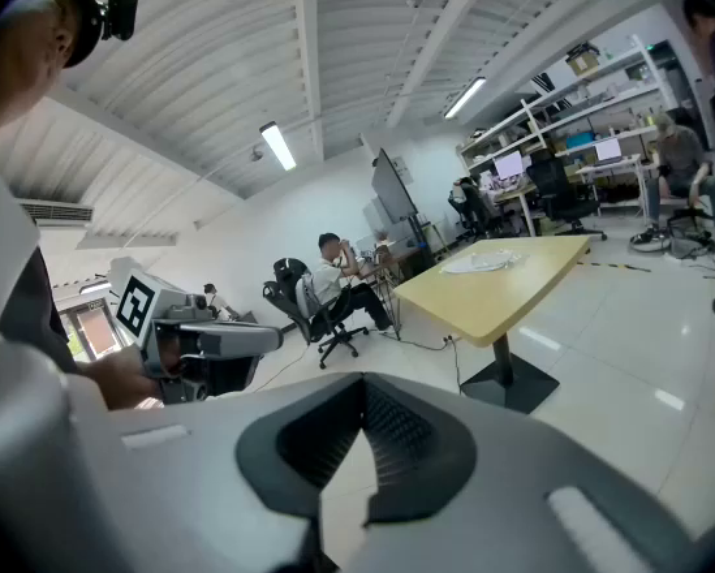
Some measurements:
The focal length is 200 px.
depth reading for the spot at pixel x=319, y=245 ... 1.96 metres.
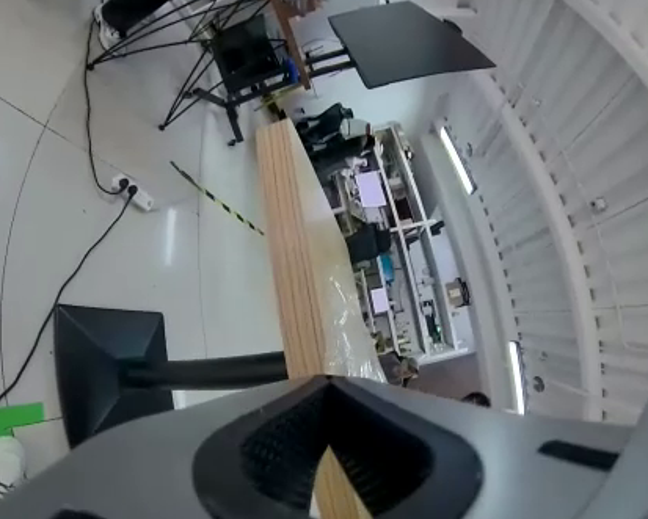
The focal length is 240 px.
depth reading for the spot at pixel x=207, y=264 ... 1.16 metres.
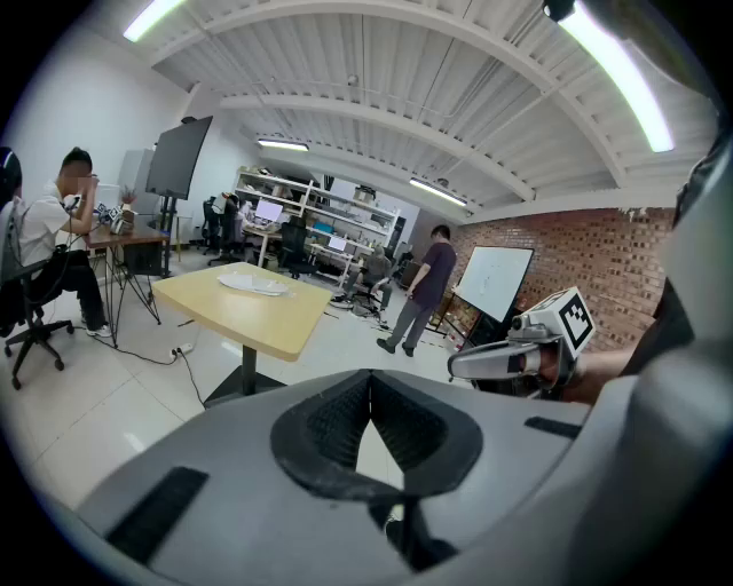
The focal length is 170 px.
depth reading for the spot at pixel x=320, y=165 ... 3.55 metres.
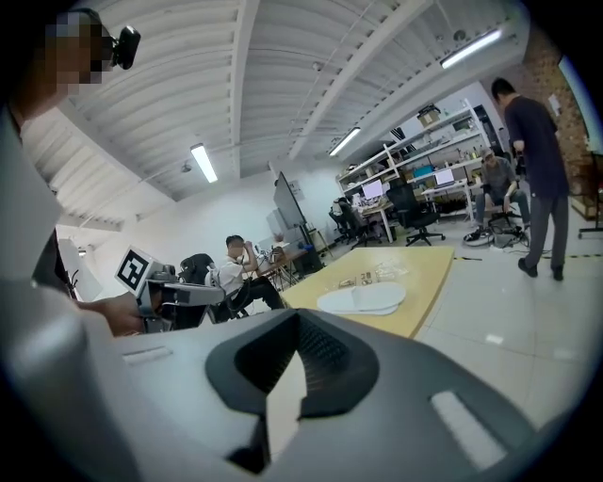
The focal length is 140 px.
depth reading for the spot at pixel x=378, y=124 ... 2.79 metres.
